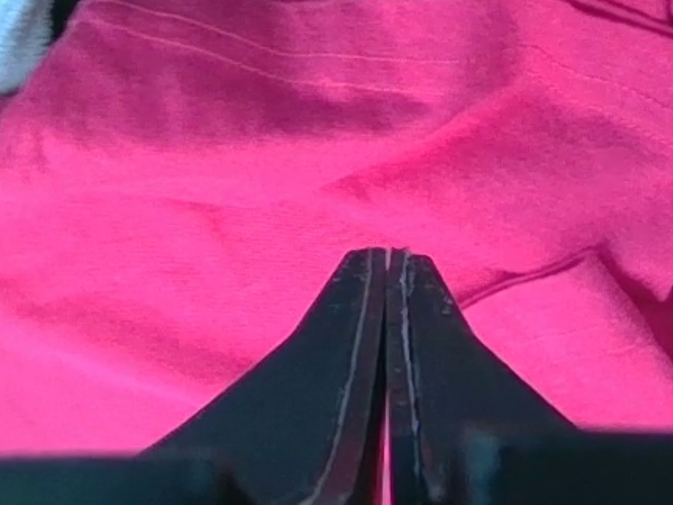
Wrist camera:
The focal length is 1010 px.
Prompt: What's the camera's distance to the point at (405, 322)?
Response: about 11.0 cm

Prompt: Which one's further back, the point at (156, 401) or the point at (665, 221)?
Response: the point at (156, 401)

Prompt: I'd like to know the distance between the point at (178, 219) and the point at (56, 89).
Response: about 8.1 cm

Prompt: Which one's nearer, the point at (178, 219) or the point at (116, 107)?
Response: the point at (116, 107)

